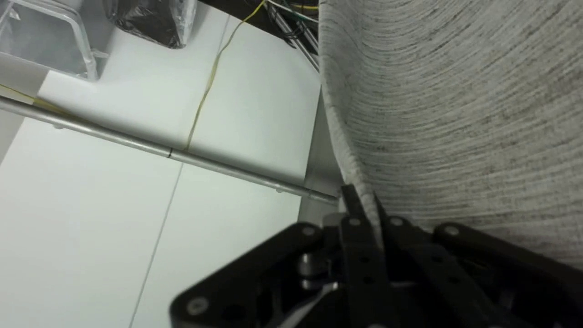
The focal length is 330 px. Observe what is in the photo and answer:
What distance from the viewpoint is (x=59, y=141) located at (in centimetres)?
117.3

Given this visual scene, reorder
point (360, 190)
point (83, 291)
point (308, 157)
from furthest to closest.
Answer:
point (308, 157)
point (83, 291)
point (360, 190)

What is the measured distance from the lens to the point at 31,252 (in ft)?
3.47

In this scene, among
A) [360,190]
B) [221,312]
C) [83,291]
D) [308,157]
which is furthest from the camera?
[308,157]

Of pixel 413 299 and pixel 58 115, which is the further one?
pixel 58 115

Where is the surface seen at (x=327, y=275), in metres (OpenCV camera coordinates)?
(0.013, 0.041, 0.125)

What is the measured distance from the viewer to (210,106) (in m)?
1.42

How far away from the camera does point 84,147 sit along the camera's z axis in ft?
3.92

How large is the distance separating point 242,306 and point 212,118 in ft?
4.52

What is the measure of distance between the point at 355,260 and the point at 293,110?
1501mm

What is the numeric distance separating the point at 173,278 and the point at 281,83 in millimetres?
957

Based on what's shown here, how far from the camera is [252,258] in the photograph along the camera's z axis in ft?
0.35

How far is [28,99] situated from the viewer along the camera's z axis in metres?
1.21

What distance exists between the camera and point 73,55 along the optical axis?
1.17m

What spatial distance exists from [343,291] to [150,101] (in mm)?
1399

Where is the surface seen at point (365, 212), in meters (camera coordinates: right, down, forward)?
(0.030, 0.020, 0.138)

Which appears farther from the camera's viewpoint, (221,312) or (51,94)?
(51,94)

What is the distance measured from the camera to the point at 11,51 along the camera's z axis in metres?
1.12

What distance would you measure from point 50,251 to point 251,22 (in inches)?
49.34

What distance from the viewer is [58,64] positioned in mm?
1189

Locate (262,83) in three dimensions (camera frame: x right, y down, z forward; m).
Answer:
(-0.142, -0.378, 1.545)

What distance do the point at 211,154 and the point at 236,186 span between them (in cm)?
16.4

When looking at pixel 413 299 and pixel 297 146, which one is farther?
pixel 297 146
